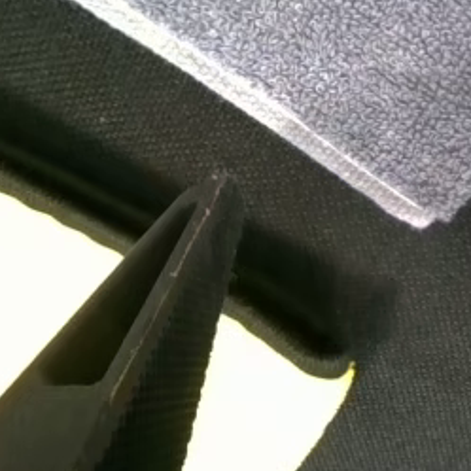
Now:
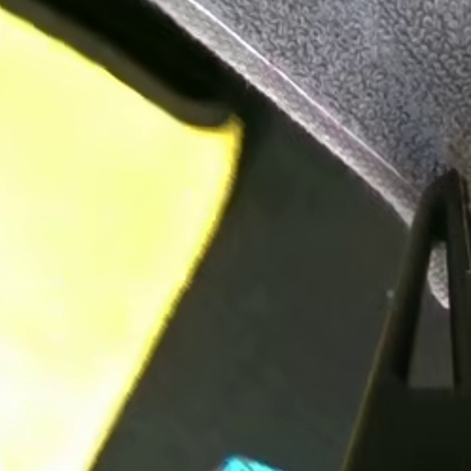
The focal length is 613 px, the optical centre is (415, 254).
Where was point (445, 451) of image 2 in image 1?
on the gripper
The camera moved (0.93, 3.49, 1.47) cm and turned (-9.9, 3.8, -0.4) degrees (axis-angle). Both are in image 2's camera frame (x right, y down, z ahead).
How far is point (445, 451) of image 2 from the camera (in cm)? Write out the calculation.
In image 1: it moves with the camera, so can't triangulate
Depth by eye ≈ 7.9 cm
